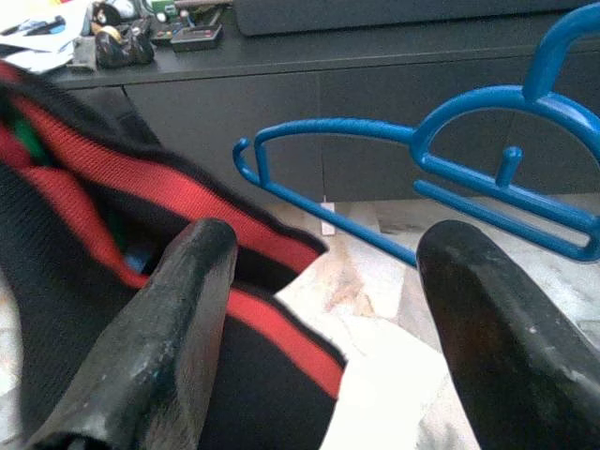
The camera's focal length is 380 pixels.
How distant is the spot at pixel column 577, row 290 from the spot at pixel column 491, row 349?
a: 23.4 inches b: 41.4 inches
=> b
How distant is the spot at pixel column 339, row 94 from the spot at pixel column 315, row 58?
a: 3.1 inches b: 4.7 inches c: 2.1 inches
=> a
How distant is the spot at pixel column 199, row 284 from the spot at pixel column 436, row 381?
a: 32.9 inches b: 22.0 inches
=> a
